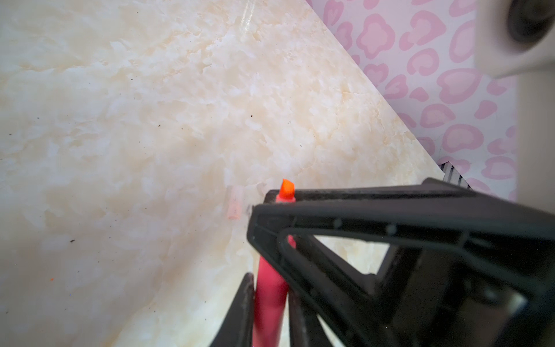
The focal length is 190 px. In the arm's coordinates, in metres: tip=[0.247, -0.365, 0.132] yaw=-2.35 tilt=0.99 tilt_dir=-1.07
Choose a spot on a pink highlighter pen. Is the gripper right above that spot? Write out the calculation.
Pink highlighter pen: at (272, 287)
Going straight down, the gripper lands at: (268, 285)
Error right in the image ≈ -0.005 m (as if seen from straight overhead; perspective puts the point's pixel right of the landing spot)
Error up in the image ≈ -0.001 m
Image right, in the arm's axes = (cos(yaw), sin(yaw)) = (cos(-2.35), sin(-2.35)) = (-0.703, -0.711)
Image up, in the arm's axes = (-sin(yaw), cos(yaw)) = (0.711, -0.703)
Move = error right × image right + error up × image up = -0.005 × (-0.703, -0.711) + (-0.001) × (0.711, -0.703) = (0.003, 0.004) m
Goal = tip + move = (0.247, -0.365) + (0.003, 0.004) = (0.250, -0.361) m
Distance to move = √(0.003² + 0.004²) = 0.005 m
Lined up (within 0.02 m)? 0.005 < 0.02, so yes
